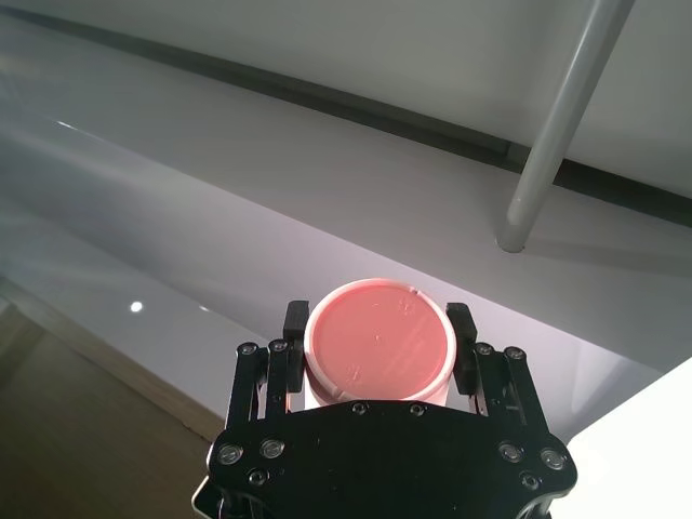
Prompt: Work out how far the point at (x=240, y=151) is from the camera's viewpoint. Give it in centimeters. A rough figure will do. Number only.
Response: 92

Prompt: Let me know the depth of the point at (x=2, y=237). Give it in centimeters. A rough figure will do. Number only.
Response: 150

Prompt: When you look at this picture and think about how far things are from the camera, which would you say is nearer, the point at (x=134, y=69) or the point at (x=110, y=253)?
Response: point at (x=134, y=69)

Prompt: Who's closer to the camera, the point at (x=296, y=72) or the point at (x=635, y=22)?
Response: point at (x=635, y=22)

